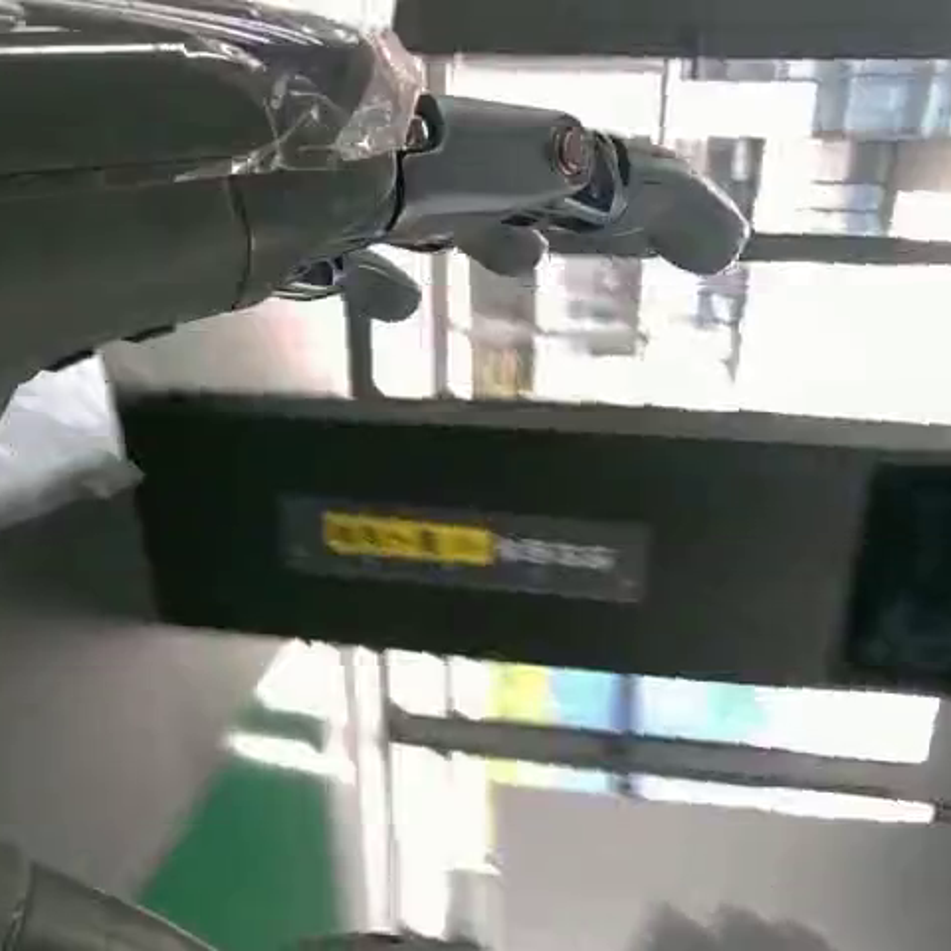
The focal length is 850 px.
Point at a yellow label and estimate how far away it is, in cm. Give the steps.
Pixel: (363, 535)
Endpoints: (324, 531), (493, 550)
Size in the image = √((493 - 324)² + (550 - 531)²) = 170 px
True size ≈ 10.0 cm
Distance from the camera = focal length · true size / size in the image = 850 · 10.0 / 170 = 50.0 cm
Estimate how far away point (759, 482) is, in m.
0.437
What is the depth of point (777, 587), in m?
0.455
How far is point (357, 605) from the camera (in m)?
0.508
